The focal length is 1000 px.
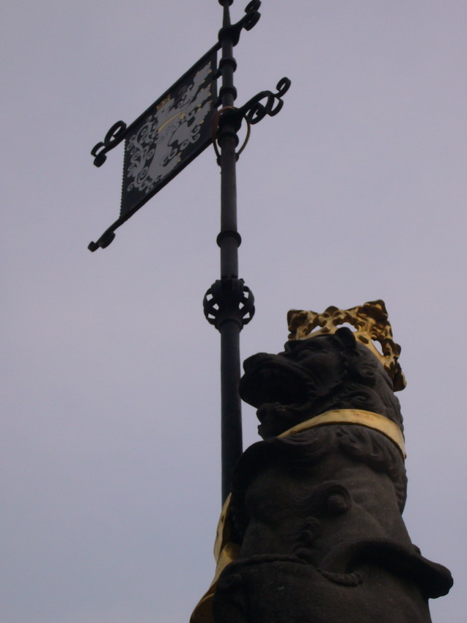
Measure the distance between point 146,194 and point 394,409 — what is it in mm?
2713

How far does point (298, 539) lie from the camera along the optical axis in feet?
12.6

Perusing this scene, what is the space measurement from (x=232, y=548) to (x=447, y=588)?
968 mm

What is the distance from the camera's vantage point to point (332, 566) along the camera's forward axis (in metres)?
3.59

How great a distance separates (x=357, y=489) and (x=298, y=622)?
802 mm

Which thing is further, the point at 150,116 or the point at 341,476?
the point at 150,116

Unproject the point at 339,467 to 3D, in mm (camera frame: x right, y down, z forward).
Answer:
(445, 653, 4181)

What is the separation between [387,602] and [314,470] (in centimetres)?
74

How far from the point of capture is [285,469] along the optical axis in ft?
13.5

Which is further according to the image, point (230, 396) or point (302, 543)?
point (230, 396)

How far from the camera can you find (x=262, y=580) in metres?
3.52

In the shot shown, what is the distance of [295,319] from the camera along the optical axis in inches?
212

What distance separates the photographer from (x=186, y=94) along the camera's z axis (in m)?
7.13

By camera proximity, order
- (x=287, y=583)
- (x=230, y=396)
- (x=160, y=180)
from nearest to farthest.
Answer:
(x=287, y=583) < (x=230, y=396) < (x=160, y=180)

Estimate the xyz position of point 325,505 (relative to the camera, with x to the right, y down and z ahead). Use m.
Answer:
(0.36, 0.76, 3.93)

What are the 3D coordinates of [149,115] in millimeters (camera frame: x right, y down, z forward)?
(-628, -1461, 7474)

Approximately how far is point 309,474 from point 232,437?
26.4 inches

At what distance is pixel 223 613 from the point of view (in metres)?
3.55

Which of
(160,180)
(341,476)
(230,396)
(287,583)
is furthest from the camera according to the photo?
(160,180)

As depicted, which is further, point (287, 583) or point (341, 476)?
point (341, 476)

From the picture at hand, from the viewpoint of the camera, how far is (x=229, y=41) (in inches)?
271

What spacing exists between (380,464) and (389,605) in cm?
84

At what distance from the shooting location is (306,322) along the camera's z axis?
532cm
